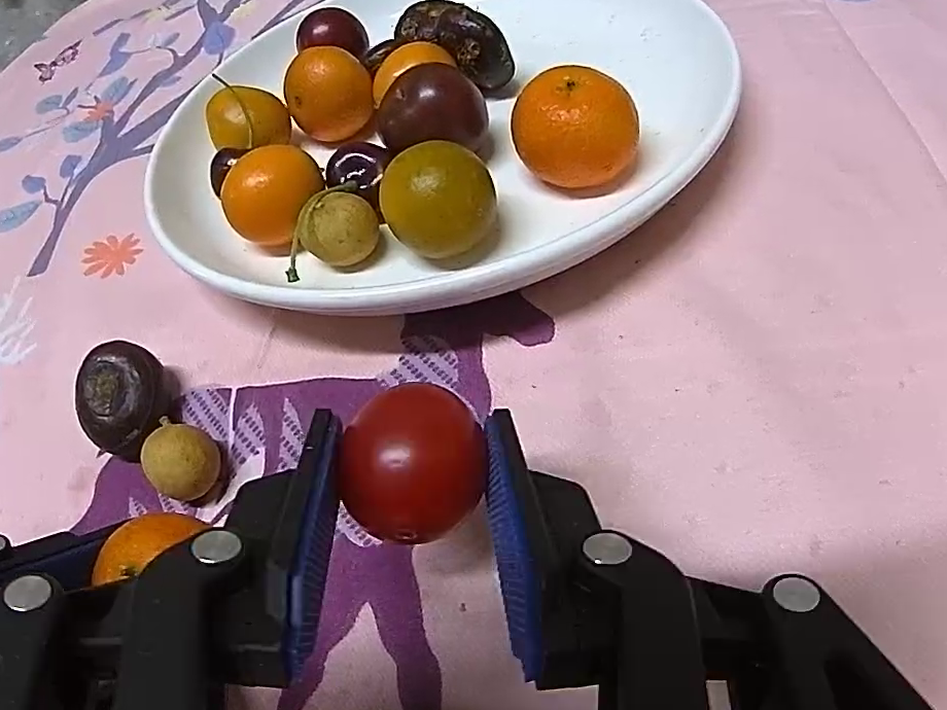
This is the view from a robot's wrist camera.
### If a robot cleared objects in order of distance from the camera, farthest first, would the dark purple fruit at (429, 99) be cleared before the red tomato at (412, 452)?
Yes.

### Suppose you list the objects from nearest to farthest relative to the camera. Is the red tomato at (412, 452) listed earlier than the dark purple fruit at (429, 99)?
Yes.

